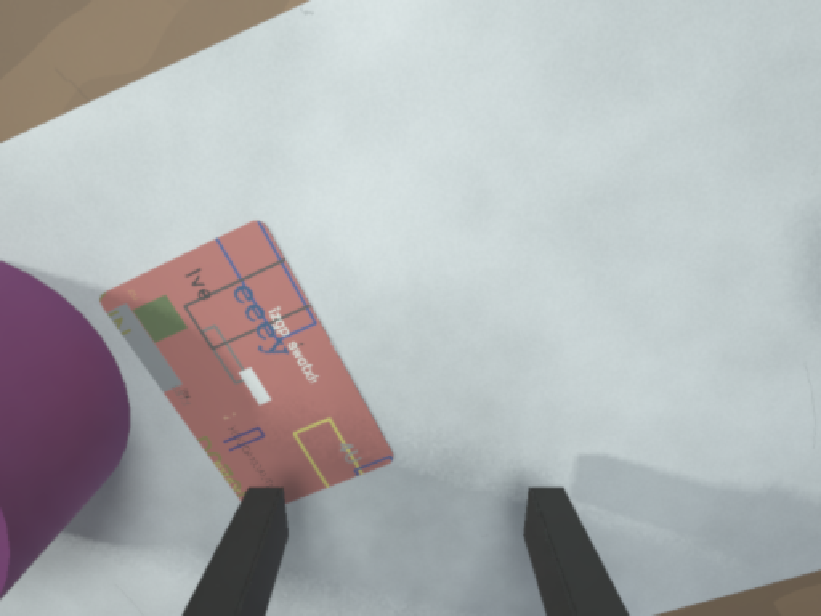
Query: How much should the hand move in the plane at right angles to the fingers to point right at the card located at [249, 366]? Use a full sentence.
Result: Lining the jaws up with the card located at [249, 366] requires a translation of 4.7 centimeters to the left and 3.3 centimeters up.
Query: Along the approach direction, how far is the card located at [249, 366] past the fingertips? Use a full sentence.
Result: The forward distance from the fingertips along the tool axis to the card located at [249, 366] is 2.3 centimeters.
Query: to reach the surface at [807, 225] the gripper should move how much each direction in its frame
Use a full sentence.
Result: The move that takes the tool tip to the surface at [807, 225], in its own frame, is 10.9 centimeters to the right, 7.5 centimeters up and 2.5 centimeters forward.
Query: How far apart are the jaw tips and the surface at [58, 567]? Use a full sentence.
Result: The gap from the gripper tips to the surface at [58, 567] is around 13.4 centimeters.
Query: Is the surface at [749, 405] leftwards compared to the claw? Return a boolean.
Result: false
Query: Suppose you drive the end effector forward by 1 centimeter. Would you still come up short of the surface at [749, 405]? Return a boolean.
Result: true
